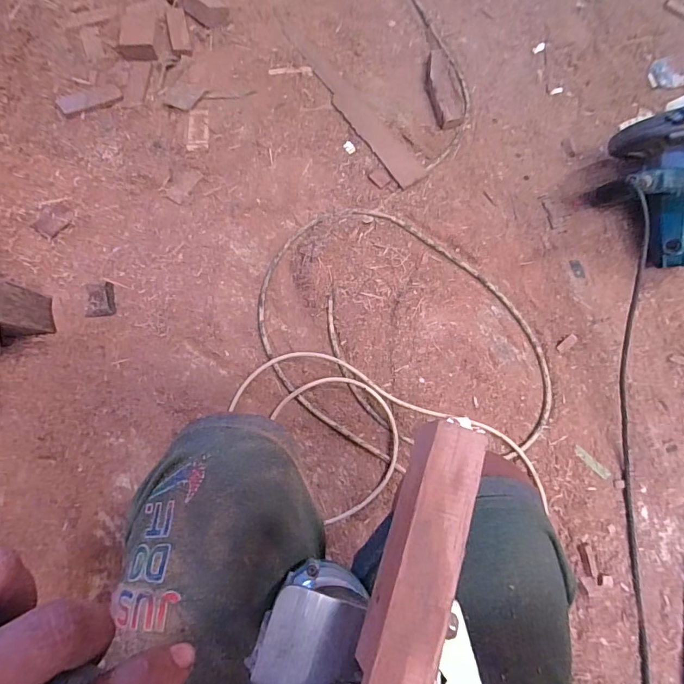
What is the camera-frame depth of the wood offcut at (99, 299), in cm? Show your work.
Edge pixels: (100, 281), (100, 317)
True size across the line of sight ~ 5.6 cm
Size in the image = 317 - 281 = 36 px
Focal length ~ 430 px
Distance = focal length * true size / size in the image = 430 * 5.6 / 36 = 66.9 cm
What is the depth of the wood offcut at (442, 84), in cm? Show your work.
Edge pixels: (431, 49), (455, 128)
True size across the line of sight ~ 15.3 cm
Size in the image = sqrt((455 - 431)**2 + (128 - 49)**2) = 83 px
Distance = focal length * true size / size in the image = 430 * 15.3 / 83 = 79.3 cm
